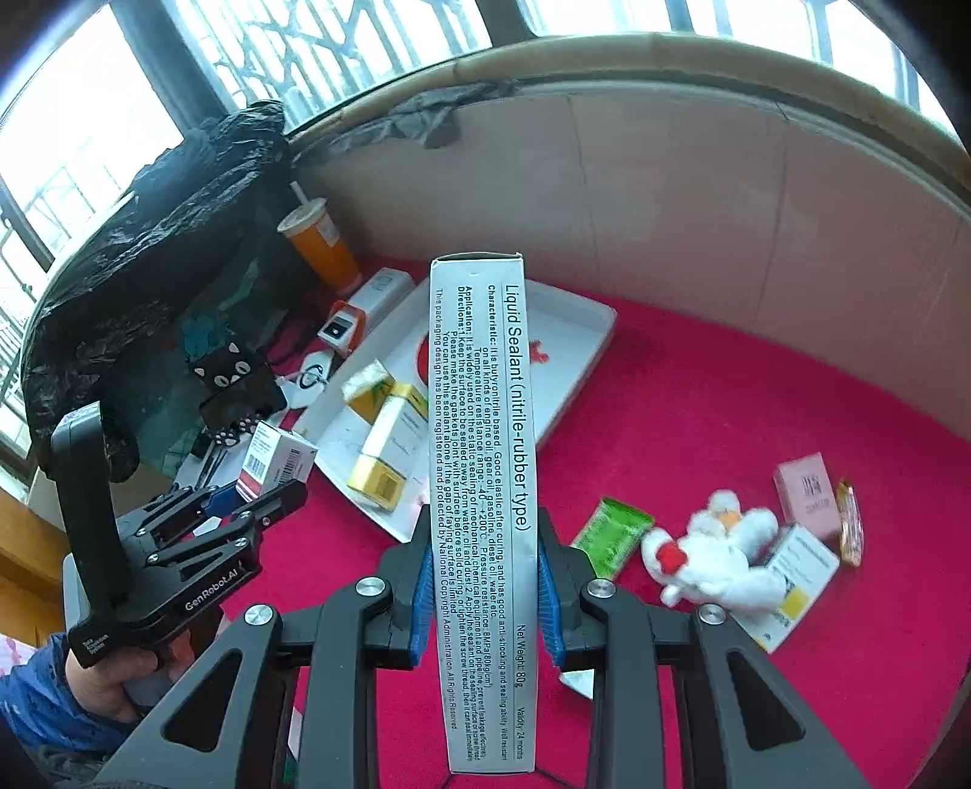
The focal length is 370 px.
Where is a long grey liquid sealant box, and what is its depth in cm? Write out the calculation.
Position in the image: (480, 401)
Edge pixels: (431, 515), (536, 511)
Size in pixels = √((536 − 431)² + (515 − 511)²) = 105 px
Real size ≈ 2.8 cm
Depth = focal length × real size / size in pixels = 370 × 2.8 / 105 = 9.9 cm
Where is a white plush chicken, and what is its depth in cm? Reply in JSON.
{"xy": [699, 568], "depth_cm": 19.5}
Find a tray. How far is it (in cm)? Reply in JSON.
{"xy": [571, 327], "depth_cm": 41.2}
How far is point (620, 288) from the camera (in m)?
0.408
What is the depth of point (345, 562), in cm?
34.6
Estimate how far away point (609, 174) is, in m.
0.290
